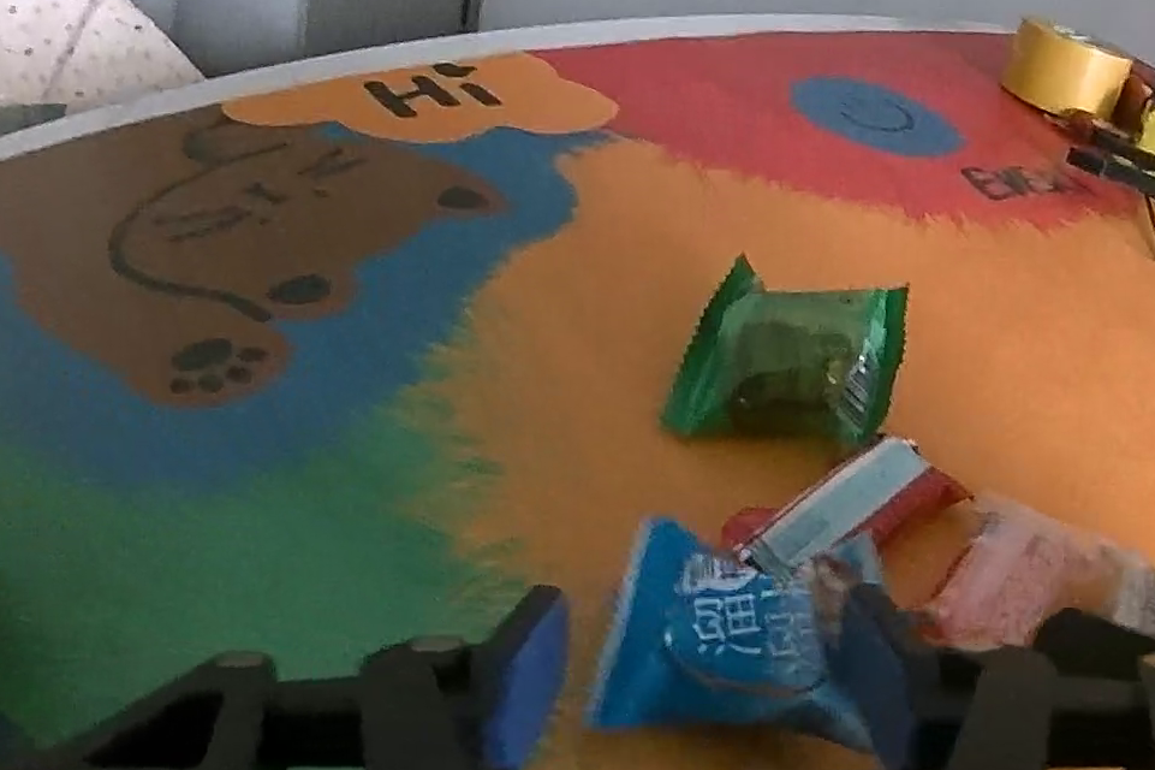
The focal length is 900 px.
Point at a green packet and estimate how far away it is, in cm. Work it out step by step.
Pixel: (787, 357)
Edges: (688, 343), (894, 380)
Apparent size = √((894 − 688)² + (380 − 343)²) = 209 px
Physical size ≈ 5.4 cm
Distance = focal length × physical size ÷ apparent size = 900 × 5.4 ÷ 209 = 23.3 cm
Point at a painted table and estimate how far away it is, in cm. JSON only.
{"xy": [176, 501], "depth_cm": 17.7}
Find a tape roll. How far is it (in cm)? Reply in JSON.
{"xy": [1064, 64], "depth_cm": 50.1}
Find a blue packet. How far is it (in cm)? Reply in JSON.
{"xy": [736, 647], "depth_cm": 15.6}
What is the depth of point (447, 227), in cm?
27.9
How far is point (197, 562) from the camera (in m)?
0.167
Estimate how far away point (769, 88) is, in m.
0.433
